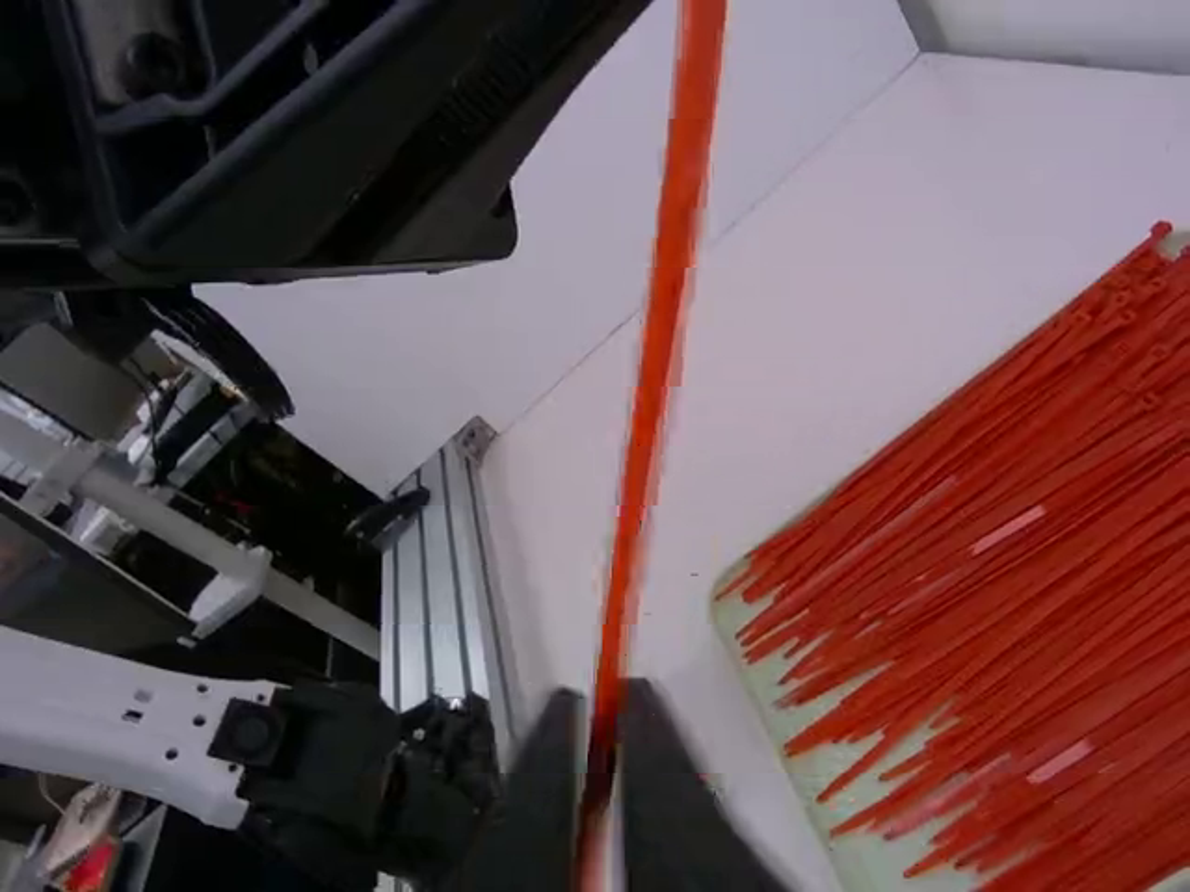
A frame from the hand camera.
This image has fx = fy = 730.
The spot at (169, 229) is 37.1 centimeters above the work surface.
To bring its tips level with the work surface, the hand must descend 29.9 centimeters.
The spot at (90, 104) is 38.4 centimeters above the work surface.
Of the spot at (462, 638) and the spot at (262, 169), the spot at (262, 169) is higher.
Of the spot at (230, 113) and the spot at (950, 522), the spot at (950, 522) is lower.
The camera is 36.9 centimeters above the work surface.
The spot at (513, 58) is 35.8 centimeters above the work surface.
